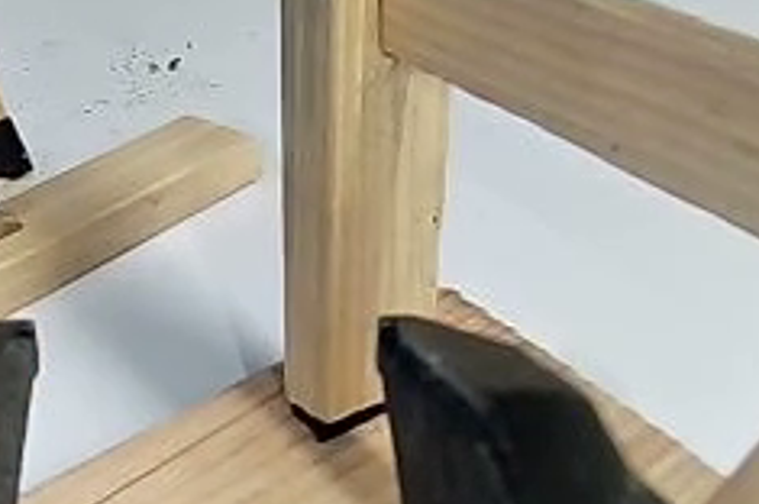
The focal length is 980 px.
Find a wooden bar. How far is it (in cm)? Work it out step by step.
Pixel: (747, 130)
Opposite edges: (642, 177), (702, 23)
Span in pixels = √((702 - 642)² + (177 - 23)²) = 165 px
Real span ≈ 2.5 cm
Distance from the camera = focal length · real span / span in pixels = 980 · 2.5 / 165 = 14.8 cm
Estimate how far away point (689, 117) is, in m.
0.149
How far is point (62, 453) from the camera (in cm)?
27.2
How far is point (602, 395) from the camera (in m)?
0.260
